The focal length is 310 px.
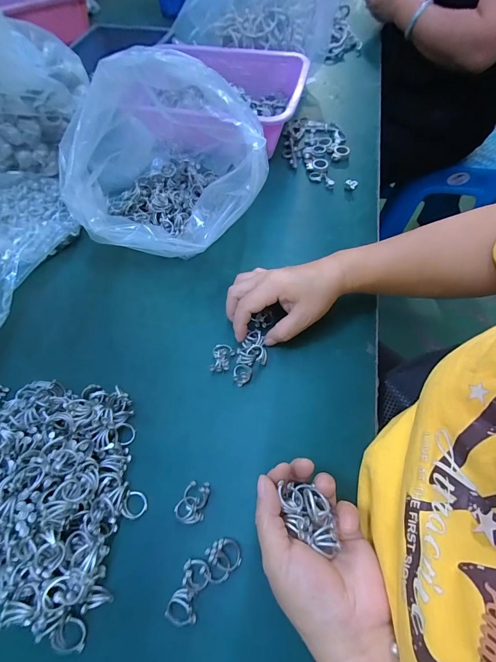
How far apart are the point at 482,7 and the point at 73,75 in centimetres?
71.8

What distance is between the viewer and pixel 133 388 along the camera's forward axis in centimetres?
33.1

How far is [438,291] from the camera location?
330mm

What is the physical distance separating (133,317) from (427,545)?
34.3cm

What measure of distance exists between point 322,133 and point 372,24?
1.448 feet

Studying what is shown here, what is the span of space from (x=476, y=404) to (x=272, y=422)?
180 mm

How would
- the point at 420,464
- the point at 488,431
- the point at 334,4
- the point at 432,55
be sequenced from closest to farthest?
the point at 488,431 → the point at 420,464 → the point at 432,55 → the point at 334,4

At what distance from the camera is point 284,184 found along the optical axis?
19.27 inches

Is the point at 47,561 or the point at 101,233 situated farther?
the point at 101,233

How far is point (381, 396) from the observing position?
0.349m

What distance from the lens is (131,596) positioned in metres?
0.246

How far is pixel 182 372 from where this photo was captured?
1.118ft

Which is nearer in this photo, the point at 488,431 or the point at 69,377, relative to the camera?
the point at 488,431

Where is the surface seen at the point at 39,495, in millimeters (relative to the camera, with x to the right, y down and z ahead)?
(-163, 129, 243)

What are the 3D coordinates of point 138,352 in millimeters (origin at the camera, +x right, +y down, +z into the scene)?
(-124, 25, 353)

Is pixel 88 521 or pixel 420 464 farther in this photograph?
pixel 88 521

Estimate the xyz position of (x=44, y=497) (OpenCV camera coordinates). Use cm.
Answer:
(-15.9, 13.0, 24.2)

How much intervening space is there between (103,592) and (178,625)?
0.064 meters

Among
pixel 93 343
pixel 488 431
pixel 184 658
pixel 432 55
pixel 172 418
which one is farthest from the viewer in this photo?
pixel 432 55

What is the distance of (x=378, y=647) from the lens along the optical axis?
0.182 metres

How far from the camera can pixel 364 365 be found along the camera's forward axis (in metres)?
0.338

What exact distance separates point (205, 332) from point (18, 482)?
214 millimetres

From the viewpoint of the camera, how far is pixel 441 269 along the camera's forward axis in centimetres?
30.9
